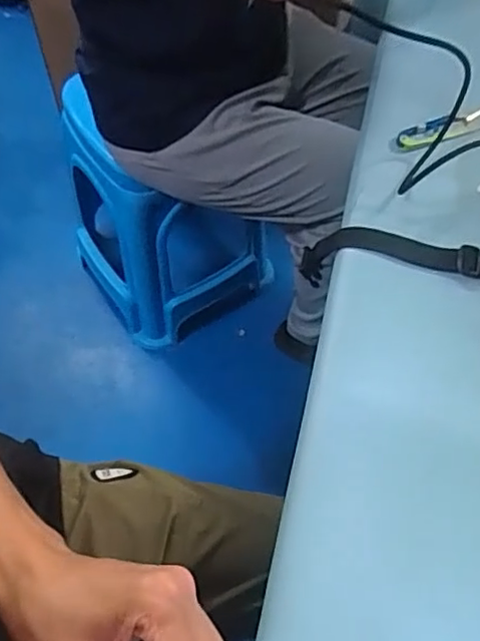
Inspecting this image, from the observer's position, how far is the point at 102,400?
1.34 m

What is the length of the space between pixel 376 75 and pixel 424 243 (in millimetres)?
221

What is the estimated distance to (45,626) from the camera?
0.885 feet

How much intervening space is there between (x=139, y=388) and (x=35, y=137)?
84.1 cm

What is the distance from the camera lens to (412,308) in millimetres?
580

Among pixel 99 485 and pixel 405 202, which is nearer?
pixel 99 485

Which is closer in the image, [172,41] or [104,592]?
[104,592]

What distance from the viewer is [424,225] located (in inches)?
24.18

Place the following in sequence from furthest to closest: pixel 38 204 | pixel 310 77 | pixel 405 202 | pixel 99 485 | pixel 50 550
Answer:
pixel 38 204, pixel 310 77, pixel 405 202, pixel 99 485, pixel 50 550

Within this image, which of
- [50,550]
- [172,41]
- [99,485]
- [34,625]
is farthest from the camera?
[172,41]

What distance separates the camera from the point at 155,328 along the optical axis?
1.38 meters

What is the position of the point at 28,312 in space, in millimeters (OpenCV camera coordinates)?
(-515, -10, 1467)

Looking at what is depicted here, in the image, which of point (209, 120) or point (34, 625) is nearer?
point (34, 625)

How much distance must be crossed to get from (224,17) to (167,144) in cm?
17.0

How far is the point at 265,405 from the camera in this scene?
131.7 cm

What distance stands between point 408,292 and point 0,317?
1159 millimetres

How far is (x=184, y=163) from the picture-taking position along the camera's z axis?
0.89 meters

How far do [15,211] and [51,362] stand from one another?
1.556 feet

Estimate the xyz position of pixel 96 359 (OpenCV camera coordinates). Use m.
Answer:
(-0.330, 0.097, 1.372)

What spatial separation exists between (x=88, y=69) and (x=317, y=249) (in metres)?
0.47

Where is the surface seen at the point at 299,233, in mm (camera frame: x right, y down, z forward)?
(93, -131, 1012)

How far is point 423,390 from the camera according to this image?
55.1cm

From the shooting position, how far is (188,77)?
2.746ft
